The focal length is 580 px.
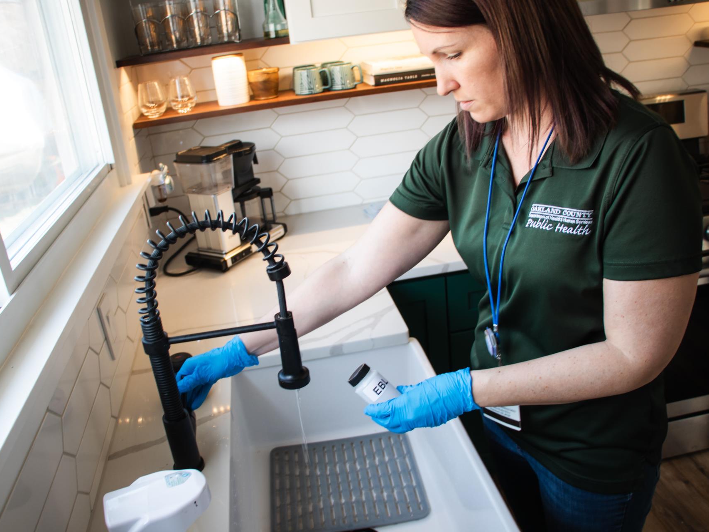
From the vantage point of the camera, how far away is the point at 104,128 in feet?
5.52

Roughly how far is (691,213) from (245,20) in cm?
173

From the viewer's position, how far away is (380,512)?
44.8 inches

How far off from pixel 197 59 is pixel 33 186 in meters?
1.07

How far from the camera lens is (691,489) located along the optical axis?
2101mm

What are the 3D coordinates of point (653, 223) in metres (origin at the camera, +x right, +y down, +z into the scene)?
(0.43, -0.06, 0.84)

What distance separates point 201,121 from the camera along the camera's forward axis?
7.29 feet

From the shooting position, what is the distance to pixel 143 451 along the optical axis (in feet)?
3.63

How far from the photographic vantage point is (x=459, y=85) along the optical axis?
0.98m

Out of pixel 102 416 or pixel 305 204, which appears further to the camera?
pixel 305 204

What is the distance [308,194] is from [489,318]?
1.42 metres

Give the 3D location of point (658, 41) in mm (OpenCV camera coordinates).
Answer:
(1234, -911, 2391)

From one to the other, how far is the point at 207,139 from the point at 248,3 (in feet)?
1.71

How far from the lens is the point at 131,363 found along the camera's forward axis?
4.63 feet

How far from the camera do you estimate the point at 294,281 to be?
1780mm

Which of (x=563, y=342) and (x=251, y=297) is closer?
(x=563, y=342)

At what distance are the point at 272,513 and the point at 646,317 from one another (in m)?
0.79

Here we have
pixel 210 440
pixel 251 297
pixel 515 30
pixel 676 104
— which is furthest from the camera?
pixel 676 104

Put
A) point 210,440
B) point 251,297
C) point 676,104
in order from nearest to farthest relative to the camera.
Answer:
point 210,440 → point 251,297 → point 676,104

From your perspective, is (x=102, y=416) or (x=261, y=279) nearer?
(x=102, y=416)

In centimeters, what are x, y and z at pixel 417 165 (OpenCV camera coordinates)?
(13, -20, 118)

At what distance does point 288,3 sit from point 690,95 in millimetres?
1703

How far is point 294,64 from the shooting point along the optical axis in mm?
2210
